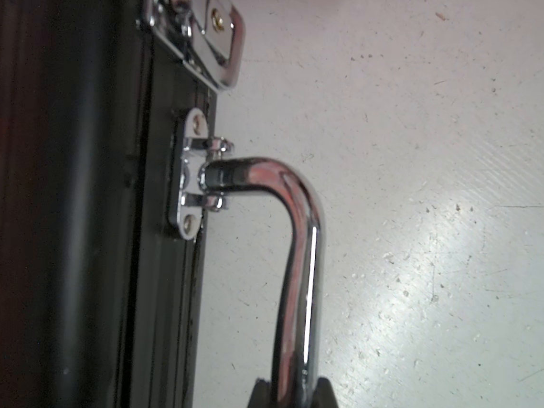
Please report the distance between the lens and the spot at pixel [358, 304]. 19.1 centimetres
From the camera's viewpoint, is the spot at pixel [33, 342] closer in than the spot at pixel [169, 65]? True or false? True
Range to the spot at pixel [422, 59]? 20.3 centimetres
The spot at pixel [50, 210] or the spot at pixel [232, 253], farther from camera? The spot at pixel [232, 253]
